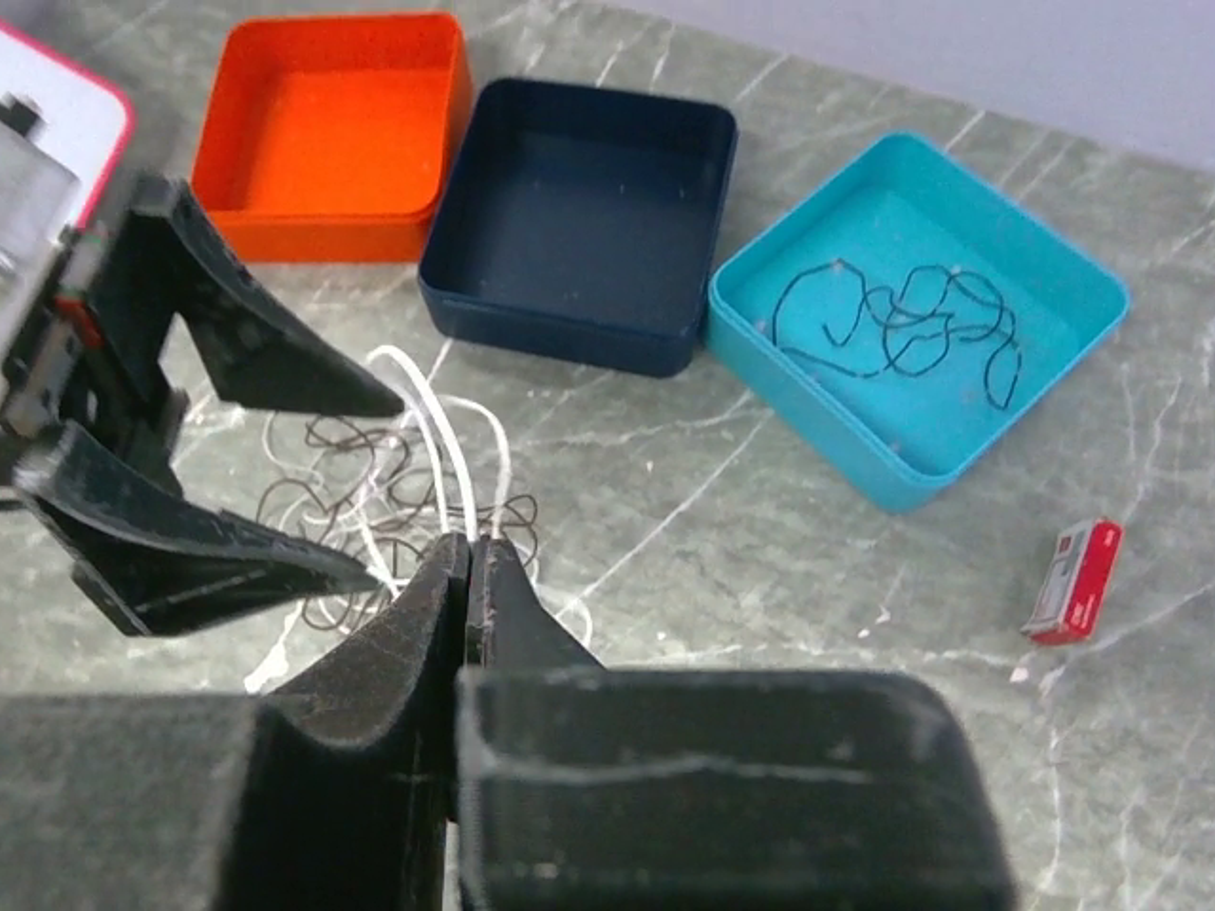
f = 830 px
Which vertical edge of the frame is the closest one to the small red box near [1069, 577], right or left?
right
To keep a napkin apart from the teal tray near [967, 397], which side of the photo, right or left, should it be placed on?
left
